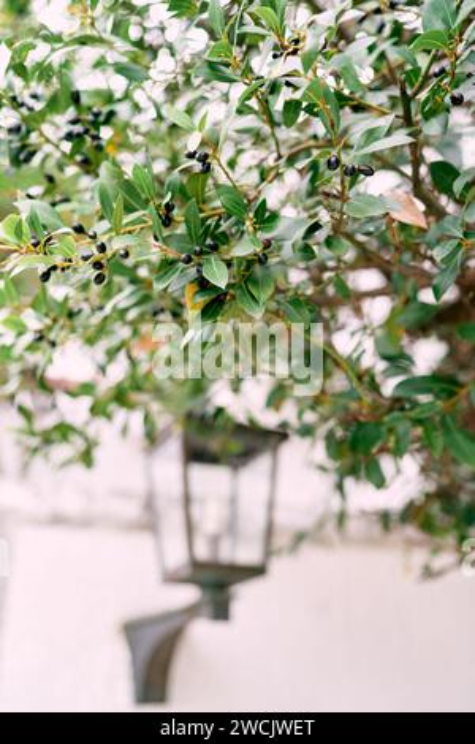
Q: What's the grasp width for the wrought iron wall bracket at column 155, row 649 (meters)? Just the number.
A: 0.114
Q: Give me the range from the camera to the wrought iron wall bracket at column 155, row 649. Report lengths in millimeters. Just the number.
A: 3098
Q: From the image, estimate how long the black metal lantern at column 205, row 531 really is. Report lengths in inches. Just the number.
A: 23.1
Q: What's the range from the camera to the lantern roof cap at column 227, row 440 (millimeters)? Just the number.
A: 2778
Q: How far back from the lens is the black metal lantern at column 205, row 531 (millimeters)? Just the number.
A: 2782
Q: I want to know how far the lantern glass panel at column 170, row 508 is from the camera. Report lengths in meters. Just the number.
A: 2.856
